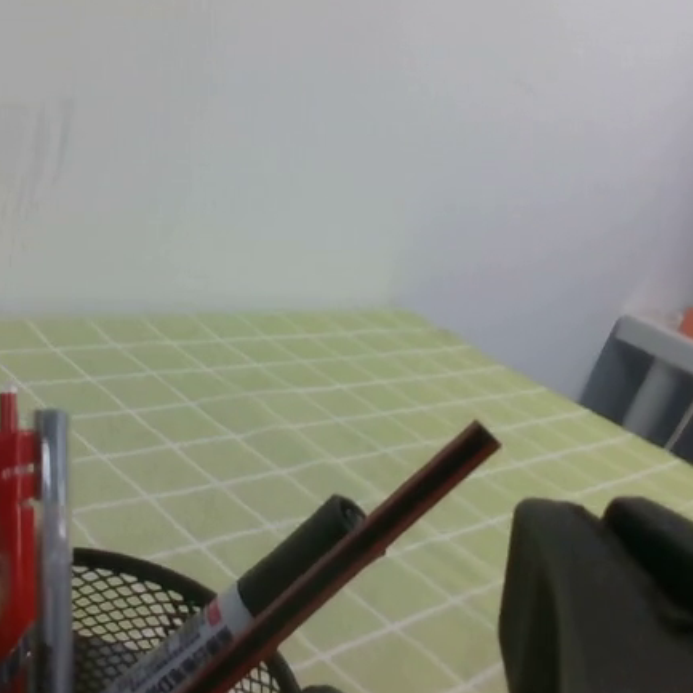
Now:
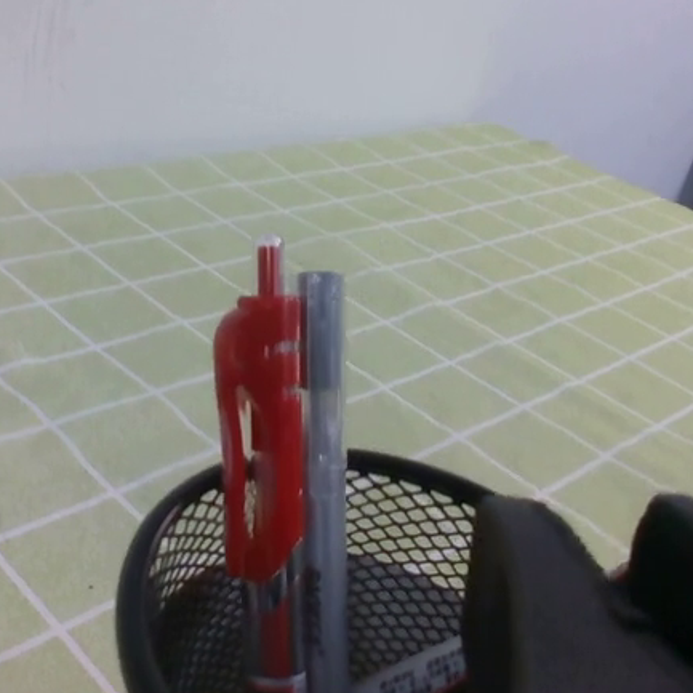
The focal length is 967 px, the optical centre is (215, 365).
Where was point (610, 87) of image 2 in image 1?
[516, 289]
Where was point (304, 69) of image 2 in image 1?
[238, 250]
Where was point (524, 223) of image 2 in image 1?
[418, 399]
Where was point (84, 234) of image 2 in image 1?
[25, 373]
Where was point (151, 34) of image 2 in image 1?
[104, 210]
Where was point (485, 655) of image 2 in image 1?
on the gripper
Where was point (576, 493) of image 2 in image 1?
[422, 629]
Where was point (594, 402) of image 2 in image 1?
[452, 555]
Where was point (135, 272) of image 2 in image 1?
[65, 410]
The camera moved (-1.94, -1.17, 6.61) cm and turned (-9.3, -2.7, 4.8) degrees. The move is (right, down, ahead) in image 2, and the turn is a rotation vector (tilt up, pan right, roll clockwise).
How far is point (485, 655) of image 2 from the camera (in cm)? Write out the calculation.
Match in image 1: it moves with the camera, so can't triangulate
Depth ≈ 10.7 cm
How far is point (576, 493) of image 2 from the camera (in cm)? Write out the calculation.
Match in image 1: (422, 629)
Lens distortion: small
With the camera's turn undone = (422, 629) rotated by (9.3, 2.7, -4.8) degrees = (478, 449)
Shift in x = 478 − 576 = -98 px
Pixels from centre = 478 − 215 = 263 px
Depth = (focal length × move right − pixels from centre × move ahead) ÷ shift = (967 × (-1.94) − 263 × 6.61) ÷ (-98) = (-1875.98 − 1738.43) ÷ (-98) = -3614.41 ÷ (-98) = 36.9 cm
